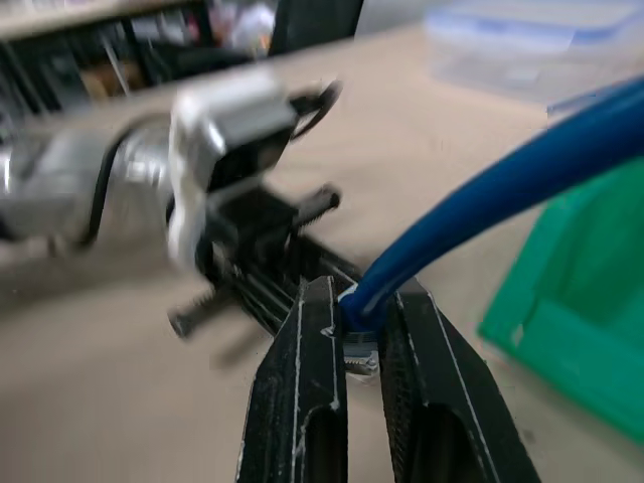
Ranking the point at (101, 211) and the point at (514, 75) by distance from the camera, which comes out farther?
A: the point at (101, 211) B: the point at (514, 75)
B

Is the point at (382, 260) more distant from the camera than 4.6 cm?
A: Yes B: No
A

Please identify which of the point at (70, 138) and the point at (180, 117) is nearest the camera.
A: the point at (70, 138) B: the point at (180, 117)
B

If you measured straight from the point at (180, 117) to the point at (382, 260) with a ruler, what would you get?
A: 6 cm B: 12 cm
B

I want to know how far the point at (33, 168) is from the camera.
A: 13 cm B: 22 cm
B

Quick check: how far is the point at (33, 168) from the point at (514, 75)?
A: 42 cm B: 20 cm
A

For this image, determine the depth of the point at (226, 355).
A: 20 cm B: 13 cm C: 42 cm D: 29 cm
A

